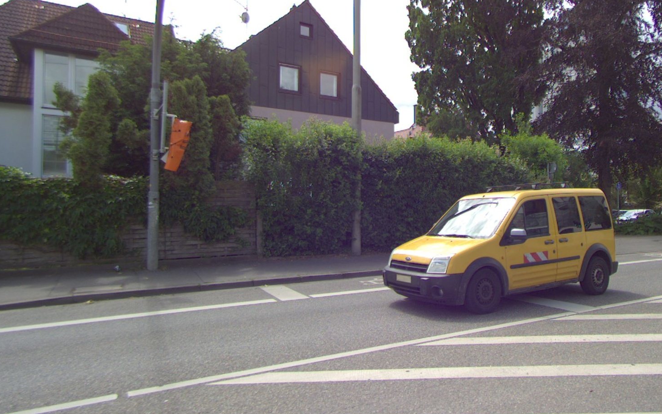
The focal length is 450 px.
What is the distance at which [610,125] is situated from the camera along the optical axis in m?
24.5

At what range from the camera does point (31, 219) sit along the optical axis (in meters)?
9.72

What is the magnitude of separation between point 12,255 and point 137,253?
2280 mm

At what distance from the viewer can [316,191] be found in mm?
11803

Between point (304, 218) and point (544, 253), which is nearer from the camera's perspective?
point (544, 253)

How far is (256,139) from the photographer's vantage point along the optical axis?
11.8 metres

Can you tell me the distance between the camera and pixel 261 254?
1170 centimetres

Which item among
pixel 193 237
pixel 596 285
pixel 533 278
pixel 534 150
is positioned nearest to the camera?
pixel 533 278

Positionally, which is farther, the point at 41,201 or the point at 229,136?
the point at 229,136

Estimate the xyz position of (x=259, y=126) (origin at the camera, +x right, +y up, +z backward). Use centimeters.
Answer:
(-187, 207, -1208)

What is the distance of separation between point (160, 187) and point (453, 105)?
82.3 ft

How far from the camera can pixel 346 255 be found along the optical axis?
38.6 ft

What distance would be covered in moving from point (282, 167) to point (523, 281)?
6.76 meters

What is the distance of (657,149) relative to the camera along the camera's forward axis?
77.7ft

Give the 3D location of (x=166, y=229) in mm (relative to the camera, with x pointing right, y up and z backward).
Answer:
(-3854, -499, -10957)

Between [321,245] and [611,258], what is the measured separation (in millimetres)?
7102

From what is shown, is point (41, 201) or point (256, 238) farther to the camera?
point (256, 238)

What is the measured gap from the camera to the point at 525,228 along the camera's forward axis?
6613 millimetres

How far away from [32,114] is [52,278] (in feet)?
39.1

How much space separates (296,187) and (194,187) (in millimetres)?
2501

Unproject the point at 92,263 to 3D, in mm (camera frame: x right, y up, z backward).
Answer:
(-5177, -1169, -10295)

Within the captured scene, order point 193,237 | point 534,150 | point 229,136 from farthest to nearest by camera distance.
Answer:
point 534,150, point 229,136, point 193,237

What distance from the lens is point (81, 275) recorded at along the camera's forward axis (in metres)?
9.10
